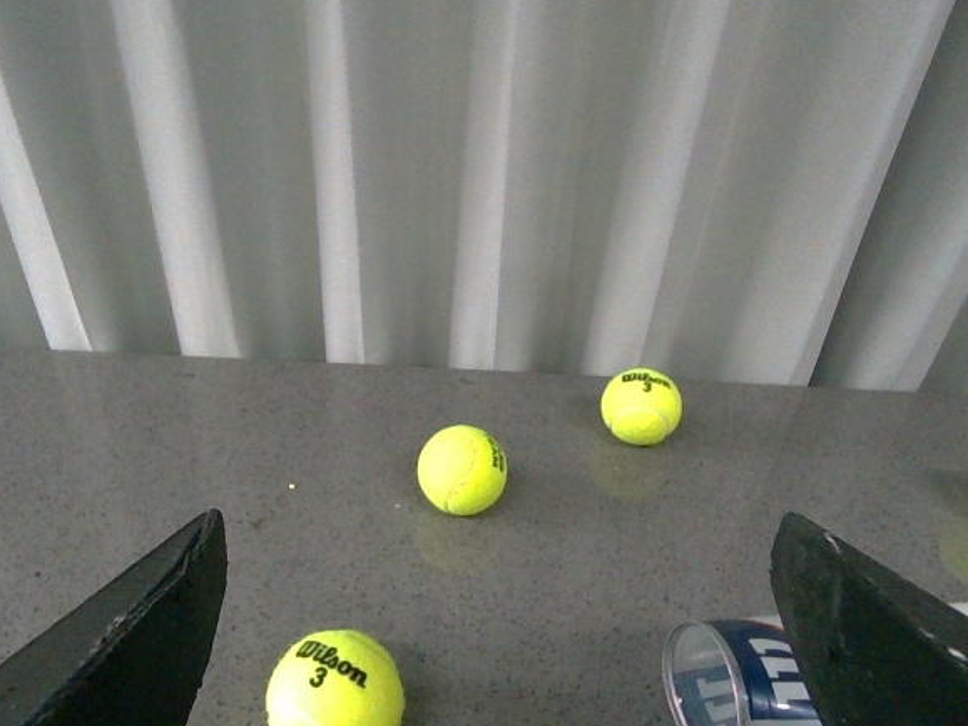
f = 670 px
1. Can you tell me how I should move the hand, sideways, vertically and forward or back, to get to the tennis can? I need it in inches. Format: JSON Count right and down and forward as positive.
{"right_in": 5.2, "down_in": 7.7, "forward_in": 4.5}
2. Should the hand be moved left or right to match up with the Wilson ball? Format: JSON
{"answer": "left"}
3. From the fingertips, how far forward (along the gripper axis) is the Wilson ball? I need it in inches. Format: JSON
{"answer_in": 4.7}
